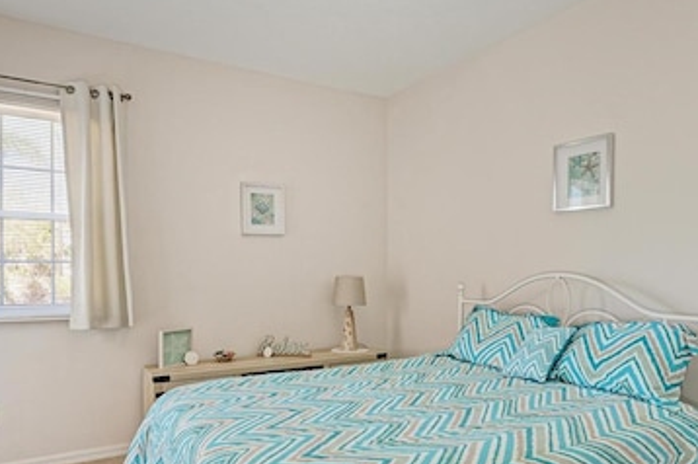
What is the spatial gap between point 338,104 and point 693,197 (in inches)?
103

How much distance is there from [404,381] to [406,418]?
2.01ft

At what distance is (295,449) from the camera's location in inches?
59.1

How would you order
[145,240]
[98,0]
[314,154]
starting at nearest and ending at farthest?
1. [98,0]
2. [145,240]
3. [314,154]

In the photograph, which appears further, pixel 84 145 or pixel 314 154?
pixel 314 154

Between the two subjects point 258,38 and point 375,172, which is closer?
point 258,38

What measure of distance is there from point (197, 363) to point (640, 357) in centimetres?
256

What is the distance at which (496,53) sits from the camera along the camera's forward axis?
11.3ft

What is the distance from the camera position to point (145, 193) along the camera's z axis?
11.0 feet

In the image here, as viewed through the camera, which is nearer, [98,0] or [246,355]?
[98,0]

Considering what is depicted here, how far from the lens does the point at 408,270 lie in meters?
4.13

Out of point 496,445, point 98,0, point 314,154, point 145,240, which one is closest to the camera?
point 496,445

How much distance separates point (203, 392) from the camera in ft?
7.24

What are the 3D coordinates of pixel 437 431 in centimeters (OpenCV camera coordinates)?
(29, 67, 168)

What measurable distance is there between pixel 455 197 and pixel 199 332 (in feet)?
6.71

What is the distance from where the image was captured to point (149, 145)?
3.40 meters

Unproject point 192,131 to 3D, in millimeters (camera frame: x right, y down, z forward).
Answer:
(-1097, -682, 3568)

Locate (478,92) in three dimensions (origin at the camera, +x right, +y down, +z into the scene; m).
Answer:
(0.87, -0.92, 3.57)

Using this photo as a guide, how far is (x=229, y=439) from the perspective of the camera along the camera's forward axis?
1.60m

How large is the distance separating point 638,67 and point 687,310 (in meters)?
1.22

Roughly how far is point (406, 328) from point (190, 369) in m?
1.75

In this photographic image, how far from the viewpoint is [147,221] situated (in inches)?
132

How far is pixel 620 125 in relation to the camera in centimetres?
272
